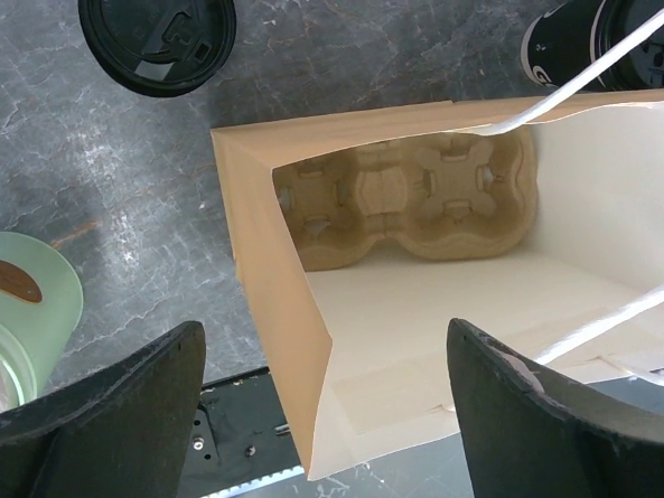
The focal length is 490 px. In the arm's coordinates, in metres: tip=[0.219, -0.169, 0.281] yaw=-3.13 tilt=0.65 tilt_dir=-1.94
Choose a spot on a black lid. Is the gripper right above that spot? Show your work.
Black lid: at (159, 41)
Going straight down, the gripper lands at: (238, 203)
Error right in the picture ≈ -0.048 m
Error up in the picture ≈ 0.115 m
Picture right, in the arm's axes = (cos(yaw), sin(yaw)) = (cos(-3.13), sin(-3.13)) = (-1.000, -0.012)
Picture up, in the arm's axes = (-sin(yaw), cos(yaw)) = (0.012, -1.000)
Move = error right · picture right + error up · picture up = -0.048 · (-1.000, -0.012) + 0.115 · (0.012, -1.000) = (0.049, -0.114) m
New position = tip + move = (0.219, -0.169) + (0.049, -0.114) = (0.268, -0.283) m
Length of the move = √(0.049² + (-0.114)²) = 0.124 m
Lined up (within 0.02 m)? 0.124 ≥ 0.02, so no
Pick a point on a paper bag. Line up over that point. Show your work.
Paper bag: at (370, 369)
Going straight down, the gripper lands at: (238, 203)
Error right in the picture ≈ 0.039 m
Error up in the picture ≈ -0.051 m
Picture right, in the arm's axes = (cos(yaw), sin(yaw)) = (cos(-3.13), sin(-3.13)) = (-1.000, -0.012)
Picture up, in the arm's axes = (-sin(yaw), cos(yaw)) = (0.012, -1.000)
Move = error right · picture right + error up · picture up = 0.039 · (-1.000, -0.012) + (-0.051) · (0.012, -1.000) = (-0.040, 0.051) m
New position = tip + move = (0.219, -0.169) + (-0.040, 0.051) = (0.179, -0.118) m
Length of the move = √((-0.040)² + 0.051²) = 0.065 m
Lined up before moving (within 0.02 m)? 0.065 ≥ 0.02, so no
